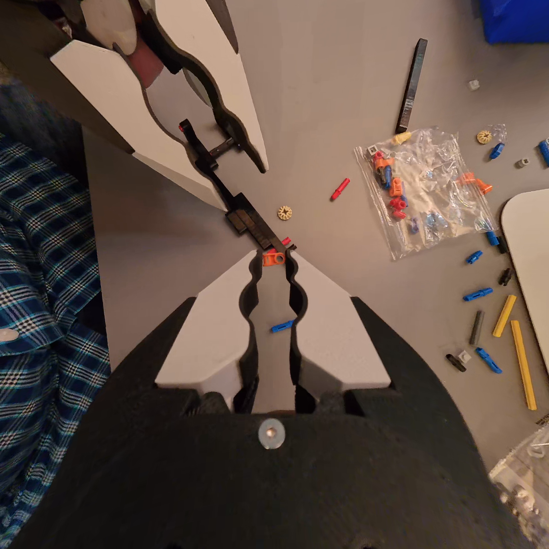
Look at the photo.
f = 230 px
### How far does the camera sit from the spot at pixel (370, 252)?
0.206 meters

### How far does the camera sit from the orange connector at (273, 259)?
0.188 meters

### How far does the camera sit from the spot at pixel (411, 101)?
0.217 meters

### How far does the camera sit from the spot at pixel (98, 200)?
0.206 meters

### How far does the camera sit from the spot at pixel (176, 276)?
0.199 meters

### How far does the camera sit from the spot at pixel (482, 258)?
0.207 meters

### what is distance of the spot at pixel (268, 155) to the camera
0.216 meters

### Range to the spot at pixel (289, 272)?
0.128 meters

